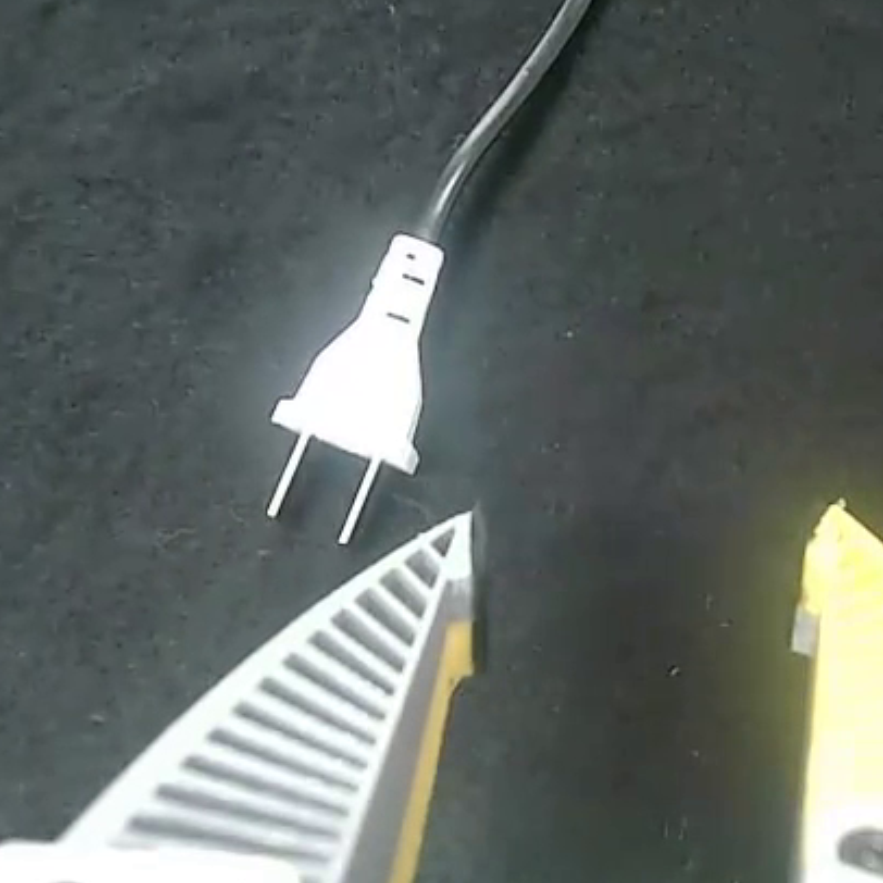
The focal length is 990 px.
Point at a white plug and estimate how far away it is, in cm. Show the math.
Location: (357, 401)
Endpoints: (303, 380), (420, 395)
Span in the image = √((420 - 303)² + (395 - 380)²) = 118 px
True span ≈ 1.9 cm
Depth = focal length · true span / span in the image = 990 · 1.9 / 118 = 15.9 cm
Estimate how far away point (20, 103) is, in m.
0.181
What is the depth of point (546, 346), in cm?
18.2
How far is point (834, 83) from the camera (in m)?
0.204
